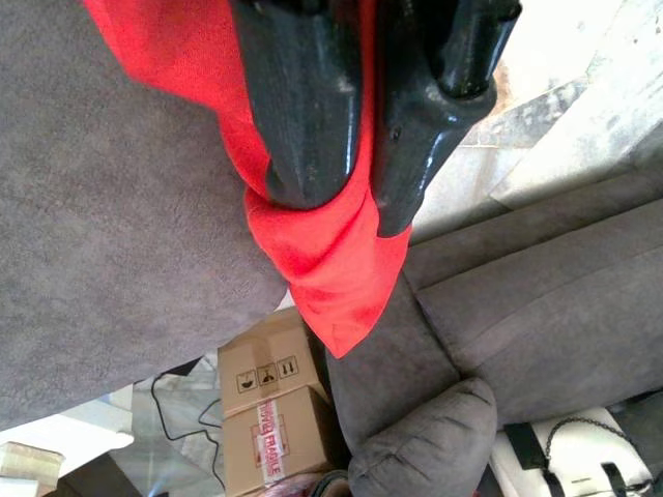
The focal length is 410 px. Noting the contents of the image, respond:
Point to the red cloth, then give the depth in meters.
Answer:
(326, 250), 0.083 meters

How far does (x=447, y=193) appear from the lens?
1012 millimetres

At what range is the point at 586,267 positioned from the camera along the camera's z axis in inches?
31.67

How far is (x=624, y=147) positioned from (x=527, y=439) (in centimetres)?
78.0

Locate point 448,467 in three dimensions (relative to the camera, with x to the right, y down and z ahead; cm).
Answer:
(17.9, 34.7, 64.3)

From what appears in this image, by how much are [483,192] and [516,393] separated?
48.8 centimetres

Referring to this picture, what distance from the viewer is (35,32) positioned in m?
0.182

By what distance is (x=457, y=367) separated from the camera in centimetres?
75.9

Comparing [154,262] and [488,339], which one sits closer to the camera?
[154,262]

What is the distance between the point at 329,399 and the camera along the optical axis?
976 mm

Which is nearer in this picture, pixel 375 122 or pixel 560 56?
pixel 375 122

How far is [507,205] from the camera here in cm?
109.5

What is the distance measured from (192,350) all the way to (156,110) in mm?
164

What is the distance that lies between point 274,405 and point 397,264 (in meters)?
0.915

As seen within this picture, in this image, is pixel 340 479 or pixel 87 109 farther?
pixel 340 479

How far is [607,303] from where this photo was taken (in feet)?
2.552

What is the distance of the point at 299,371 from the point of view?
0.998 metres

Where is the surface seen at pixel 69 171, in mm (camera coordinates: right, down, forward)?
(-126, -36, 194)
